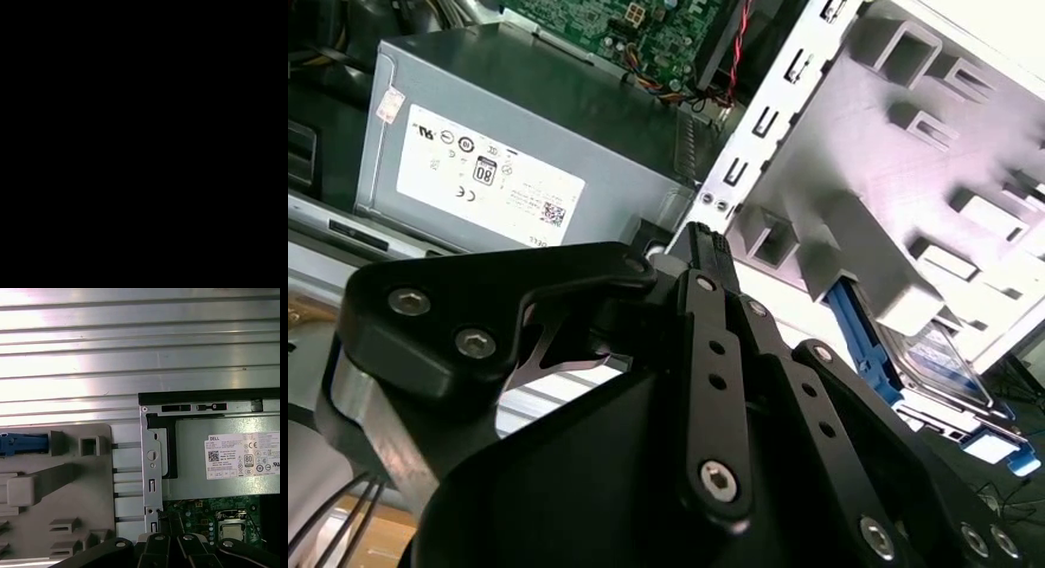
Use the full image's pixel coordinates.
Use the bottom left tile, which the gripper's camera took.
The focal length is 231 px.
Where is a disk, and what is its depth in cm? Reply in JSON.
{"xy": [13, 444], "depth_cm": 24.9}
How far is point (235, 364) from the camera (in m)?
0.387
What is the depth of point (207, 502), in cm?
35.8
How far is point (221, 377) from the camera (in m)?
0.386
